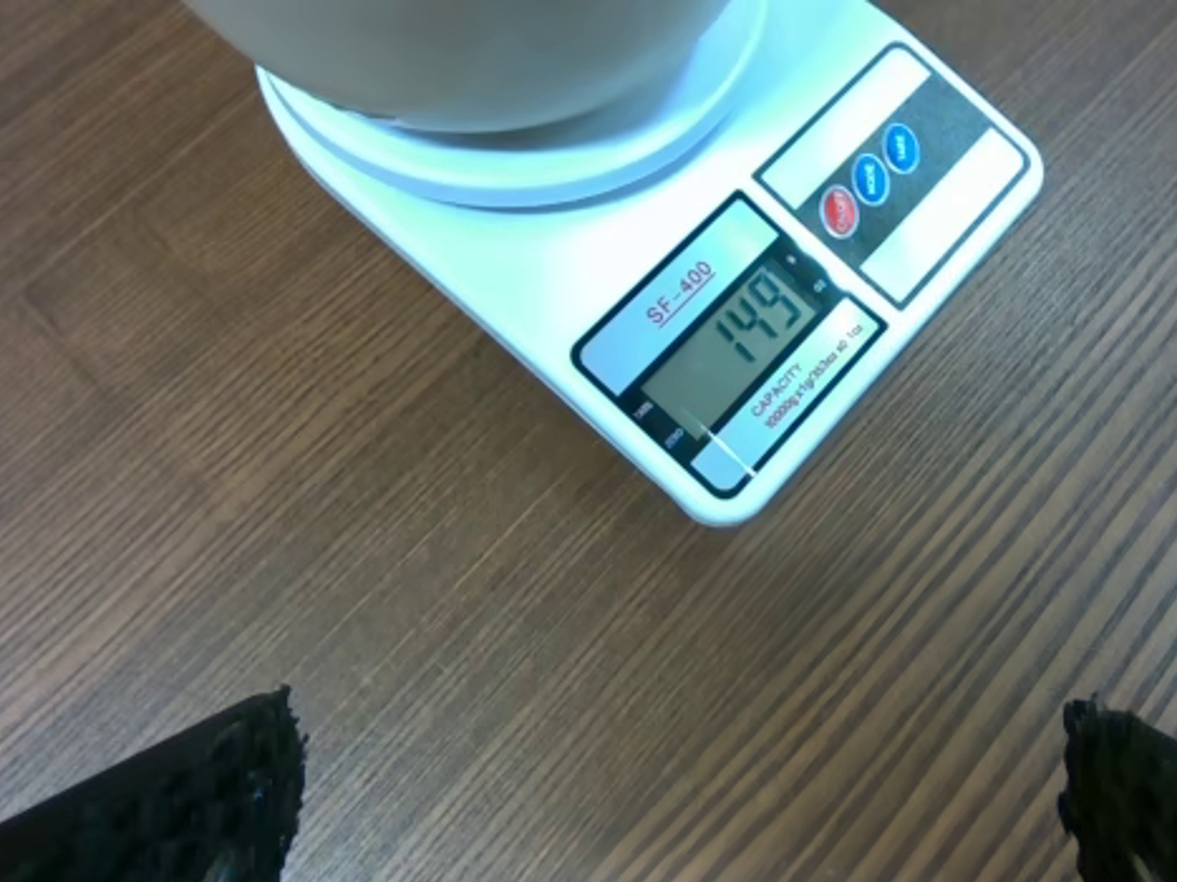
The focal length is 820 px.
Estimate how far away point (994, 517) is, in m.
0.225
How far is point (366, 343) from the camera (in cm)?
22.7
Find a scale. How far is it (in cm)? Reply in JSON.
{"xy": [706, 243], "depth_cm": 21.8}
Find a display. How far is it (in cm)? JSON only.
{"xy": [762, 316], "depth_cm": 21.6}
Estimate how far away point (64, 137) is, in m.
0.239
